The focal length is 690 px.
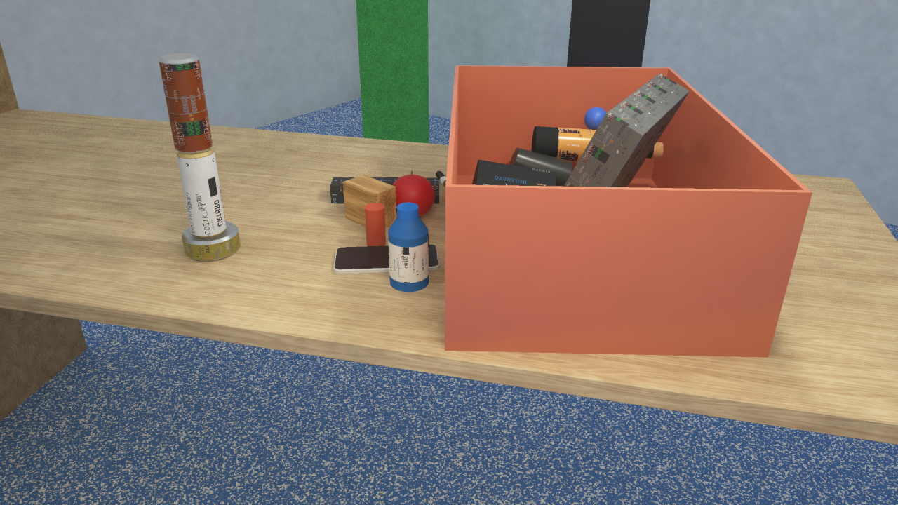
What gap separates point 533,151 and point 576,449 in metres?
0.906

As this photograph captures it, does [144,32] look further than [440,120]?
No

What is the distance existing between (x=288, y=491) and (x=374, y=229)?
0.866 meters

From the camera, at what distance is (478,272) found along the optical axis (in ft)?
2.667

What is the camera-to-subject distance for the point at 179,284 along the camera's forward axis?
3.301ft

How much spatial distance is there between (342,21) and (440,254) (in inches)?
146.98

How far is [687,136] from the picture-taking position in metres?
1.162

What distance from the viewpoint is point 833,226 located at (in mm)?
1194

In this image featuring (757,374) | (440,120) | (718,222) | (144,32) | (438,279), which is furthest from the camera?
(440,120)

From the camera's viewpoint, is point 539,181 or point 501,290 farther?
point 539,181

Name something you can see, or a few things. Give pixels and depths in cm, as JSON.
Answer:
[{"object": "block", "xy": [367, 195], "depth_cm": 114.6}, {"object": "box", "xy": [628, 135], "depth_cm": 89.5}]

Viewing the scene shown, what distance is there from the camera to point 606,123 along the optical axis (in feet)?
2.963

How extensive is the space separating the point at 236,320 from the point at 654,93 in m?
0.677

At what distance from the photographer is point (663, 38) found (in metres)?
3.339

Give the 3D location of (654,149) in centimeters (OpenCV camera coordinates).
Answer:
(36.9, -18.4, 124.4)

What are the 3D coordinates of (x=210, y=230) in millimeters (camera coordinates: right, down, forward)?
(-363, -34, 1054)

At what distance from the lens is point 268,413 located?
1899 millimetres

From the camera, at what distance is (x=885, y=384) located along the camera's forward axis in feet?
2.666
